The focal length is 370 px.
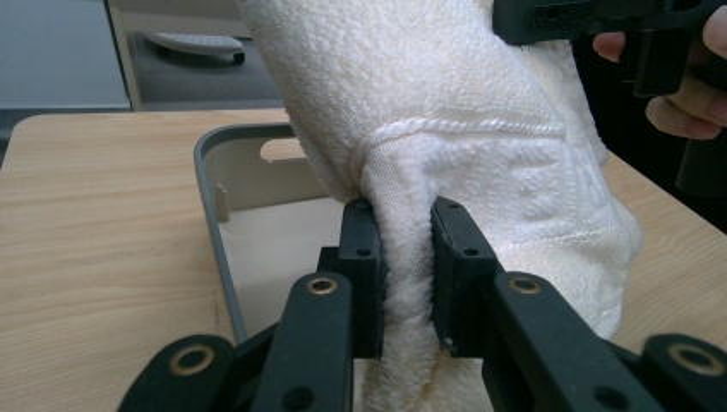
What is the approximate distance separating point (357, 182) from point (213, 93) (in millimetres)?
1656

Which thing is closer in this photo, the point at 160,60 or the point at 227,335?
the point at 227,335

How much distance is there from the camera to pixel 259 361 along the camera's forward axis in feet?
0.22

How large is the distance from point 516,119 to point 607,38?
0.12 meters

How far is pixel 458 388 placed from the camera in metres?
0.09

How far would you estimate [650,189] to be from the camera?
55.7cm

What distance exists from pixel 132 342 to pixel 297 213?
168 mm

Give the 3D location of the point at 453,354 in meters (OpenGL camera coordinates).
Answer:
(0.020, -0.033, -0.083)

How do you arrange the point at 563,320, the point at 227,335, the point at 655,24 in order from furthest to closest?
the point at 227,335, the point at 655,24, the point at 563,320

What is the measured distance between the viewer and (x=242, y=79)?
1698 millimetres

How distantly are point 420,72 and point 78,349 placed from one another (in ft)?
0.88

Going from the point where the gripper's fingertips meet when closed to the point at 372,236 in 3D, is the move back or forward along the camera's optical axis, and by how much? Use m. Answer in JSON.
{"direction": "back", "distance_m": 0.028}

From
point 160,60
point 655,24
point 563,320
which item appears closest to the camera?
point 563,320

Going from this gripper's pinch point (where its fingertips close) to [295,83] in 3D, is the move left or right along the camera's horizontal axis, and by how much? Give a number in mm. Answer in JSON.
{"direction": "left", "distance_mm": 28}

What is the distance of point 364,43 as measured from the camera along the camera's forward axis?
10.4 cm

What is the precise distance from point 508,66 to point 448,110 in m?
0.05

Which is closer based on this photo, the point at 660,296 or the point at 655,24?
the point at 655,24

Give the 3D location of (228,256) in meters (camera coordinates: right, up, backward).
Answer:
(-0.112, -0.042, -0.308)

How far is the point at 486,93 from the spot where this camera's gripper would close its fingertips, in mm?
57

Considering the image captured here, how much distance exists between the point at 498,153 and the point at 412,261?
0.06 m

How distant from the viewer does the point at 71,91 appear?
45.89 inches

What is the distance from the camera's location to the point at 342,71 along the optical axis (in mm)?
97

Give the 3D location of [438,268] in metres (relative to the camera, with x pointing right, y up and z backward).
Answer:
(0.018, -0.015, -0.089)

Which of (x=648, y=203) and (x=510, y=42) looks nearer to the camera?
(x=510, y=42)

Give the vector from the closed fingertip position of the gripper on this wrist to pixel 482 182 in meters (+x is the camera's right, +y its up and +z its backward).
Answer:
(0.029, 0.015, -0.006)

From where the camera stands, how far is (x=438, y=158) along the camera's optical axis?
106 millimetres

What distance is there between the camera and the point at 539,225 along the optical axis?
0.424 ft
